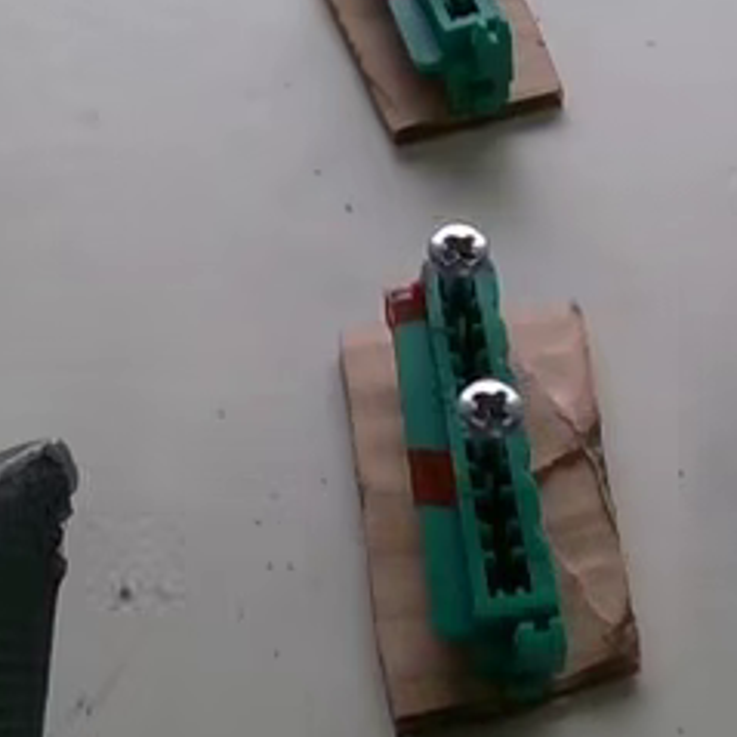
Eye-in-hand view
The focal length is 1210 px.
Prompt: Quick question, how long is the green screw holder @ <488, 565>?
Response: 4.9 cm

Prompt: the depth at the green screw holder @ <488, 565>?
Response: 12.1 cm

